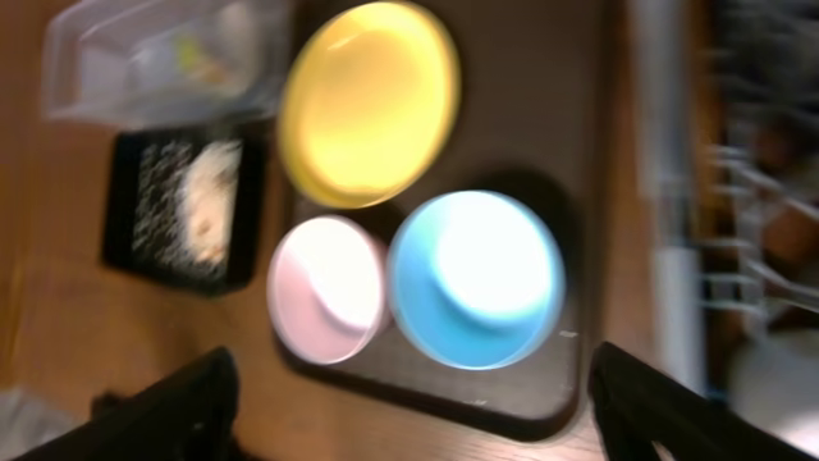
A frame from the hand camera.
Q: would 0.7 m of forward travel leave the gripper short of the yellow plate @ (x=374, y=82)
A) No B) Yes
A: A
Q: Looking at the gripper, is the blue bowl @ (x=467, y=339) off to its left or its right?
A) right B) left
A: A
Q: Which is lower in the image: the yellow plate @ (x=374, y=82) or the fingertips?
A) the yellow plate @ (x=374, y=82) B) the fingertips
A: B
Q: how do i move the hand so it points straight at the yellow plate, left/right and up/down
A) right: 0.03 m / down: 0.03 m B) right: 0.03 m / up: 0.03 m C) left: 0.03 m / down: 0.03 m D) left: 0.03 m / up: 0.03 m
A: D
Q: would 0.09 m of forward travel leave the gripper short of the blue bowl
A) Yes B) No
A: A
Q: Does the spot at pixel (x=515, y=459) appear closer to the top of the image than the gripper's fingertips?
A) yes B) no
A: B
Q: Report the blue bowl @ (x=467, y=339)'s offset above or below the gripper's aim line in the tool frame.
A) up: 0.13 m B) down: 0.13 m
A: B
